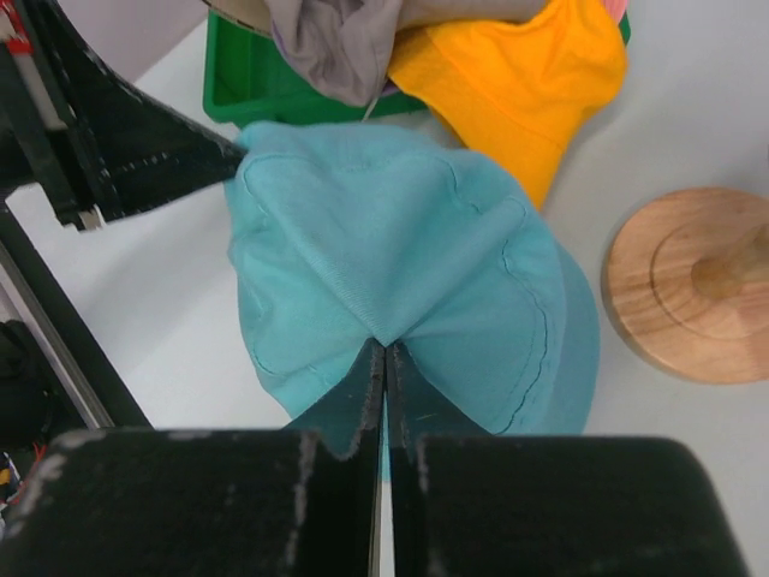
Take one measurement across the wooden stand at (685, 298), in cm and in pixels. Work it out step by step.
Physical size ~ 14.9 cm
Endpoints: (685, 190), (685, 378)
Apparent size = 378 - 190 = 188 px
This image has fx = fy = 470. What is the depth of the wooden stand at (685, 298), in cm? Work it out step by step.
Depth = focal length * physical size / apparent size = 470 * 14.9 / 188 = 37.2 cm
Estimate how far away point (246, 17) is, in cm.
38.1
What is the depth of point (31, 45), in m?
0.19
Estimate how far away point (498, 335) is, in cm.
16.2
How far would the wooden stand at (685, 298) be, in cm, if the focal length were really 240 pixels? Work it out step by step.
Depth = focal length * physical size / apparent size = 240 * 14.9 / 188 = 19.0 cm
